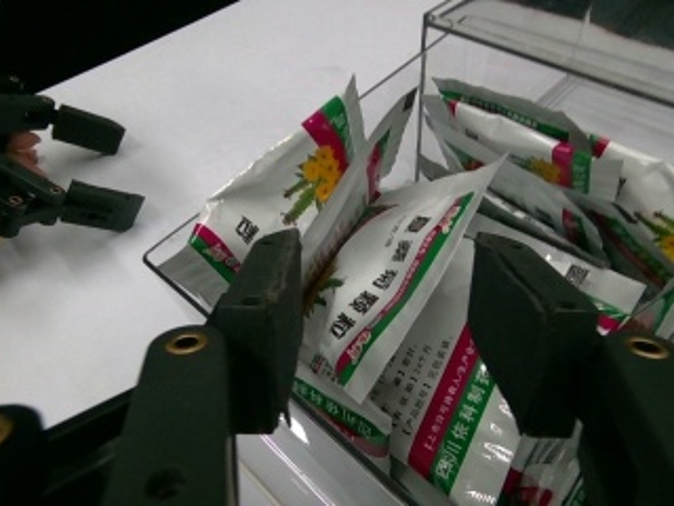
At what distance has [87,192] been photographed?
0.806 ft

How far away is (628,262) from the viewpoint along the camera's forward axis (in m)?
0.153

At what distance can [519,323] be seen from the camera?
2.96 inches

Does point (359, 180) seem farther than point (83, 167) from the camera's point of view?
No

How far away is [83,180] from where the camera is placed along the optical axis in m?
0.312

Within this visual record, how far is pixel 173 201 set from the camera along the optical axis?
0.955 feet

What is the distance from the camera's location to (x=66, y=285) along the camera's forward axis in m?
0.253

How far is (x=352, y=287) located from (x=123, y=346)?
147mm

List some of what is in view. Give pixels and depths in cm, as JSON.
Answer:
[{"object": "upright sachet", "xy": [399, 279], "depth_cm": 12.2}]

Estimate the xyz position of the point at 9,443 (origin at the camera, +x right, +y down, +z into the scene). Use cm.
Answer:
(-3.6, 2.1, 5.1)

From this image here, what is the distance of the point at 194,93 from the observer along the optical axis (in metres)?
0.371

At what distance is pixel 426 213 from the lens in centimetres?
13.3

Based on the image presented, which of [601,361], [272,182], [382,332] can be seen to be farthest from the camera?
[272,182]

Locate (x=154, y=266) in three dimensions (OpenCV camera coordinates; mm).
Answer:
(-49, 4, 125)

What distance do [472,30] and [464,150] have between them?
0.147 ft

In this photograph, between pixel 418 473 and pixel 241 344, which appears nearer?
pixel 241 344

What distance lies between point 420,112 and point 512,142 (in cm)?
4.5
